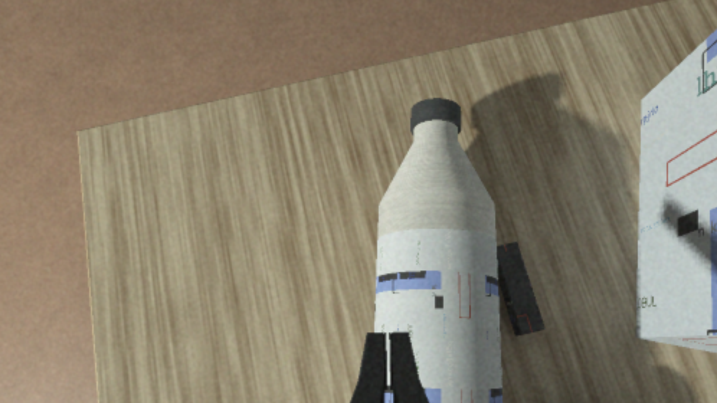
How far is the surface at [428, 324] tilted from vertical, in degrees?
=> Approx. 77 degrees.
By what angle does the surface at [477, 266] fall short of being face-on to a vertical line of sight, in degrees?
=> Approx. 32 degrees.
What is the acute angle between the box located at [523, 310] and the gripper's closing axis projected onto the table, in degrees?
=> Approx. 78 degrees.
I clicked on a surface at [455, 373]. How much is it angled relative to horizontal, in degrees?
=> Approx. 9 degrees.
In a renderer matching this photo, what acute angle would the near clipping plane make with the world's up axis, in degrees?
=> Approx. 72 degrees.
